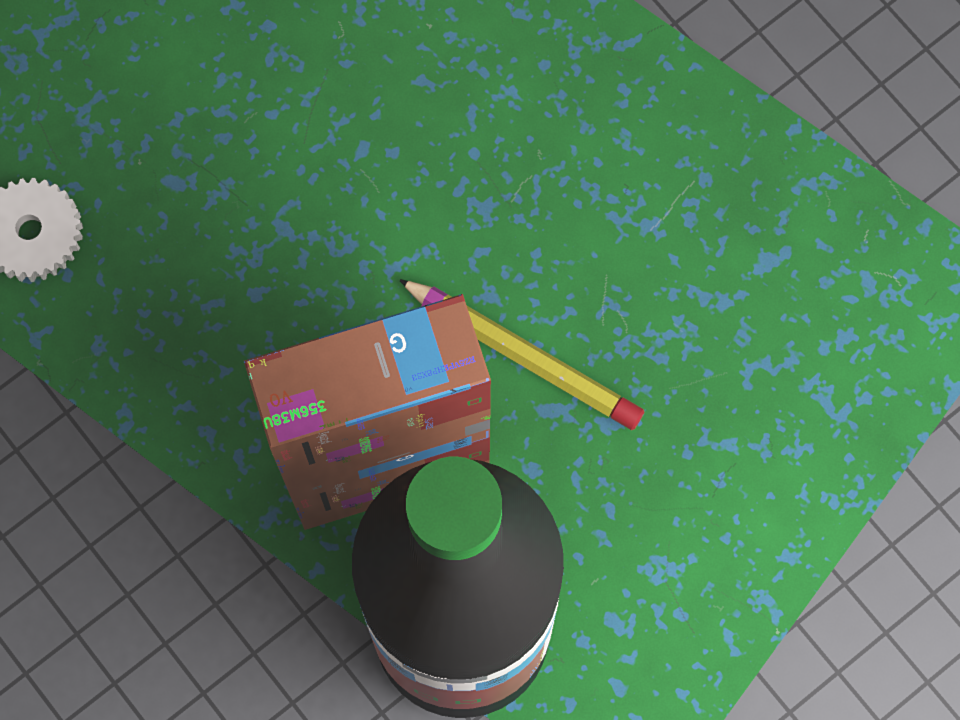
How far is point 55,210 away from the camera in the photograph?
106.8cm

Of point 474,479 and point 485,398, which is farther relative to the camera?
point 485,398

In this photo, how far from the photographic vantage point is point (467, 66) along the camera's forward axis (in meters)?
1.093

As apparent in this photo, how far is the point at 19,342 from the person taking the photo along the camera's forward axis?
1.062m

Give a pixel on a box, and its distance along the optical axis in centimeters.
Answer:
[373,406], 87.3 centimeters

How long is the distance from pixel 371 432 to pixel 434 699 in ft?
0.420

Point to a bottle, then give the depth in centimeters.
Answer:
[459,584], 79.6 centimeters

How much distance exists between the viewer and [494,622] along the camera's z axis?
2.696 ft

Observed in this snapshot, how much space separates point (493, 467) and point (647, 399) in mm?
214

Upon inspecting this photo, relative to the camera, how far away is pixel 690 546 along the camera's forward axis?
1.039 meters

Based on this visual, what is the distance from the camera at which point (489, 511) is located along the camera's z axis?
73.8 cm

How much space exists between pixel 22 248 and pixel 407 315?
25.7cm

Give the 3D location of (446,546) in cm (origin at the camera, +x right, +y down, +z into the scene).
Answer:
(-1.0, 5.8, 73.5)

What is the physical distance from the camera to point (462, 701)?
3.127 feet

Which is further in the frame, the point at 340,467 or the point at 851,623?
the point at 851,623

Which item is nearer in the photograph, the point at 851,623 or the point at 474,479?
the point at 474,479

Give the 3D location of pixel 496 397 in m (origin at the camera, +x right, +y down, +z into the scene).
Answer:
(0.007, 0.017, 1.056)

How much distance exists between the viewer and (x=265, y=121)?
1087mm

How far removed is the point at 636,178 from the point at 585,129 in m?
0.033
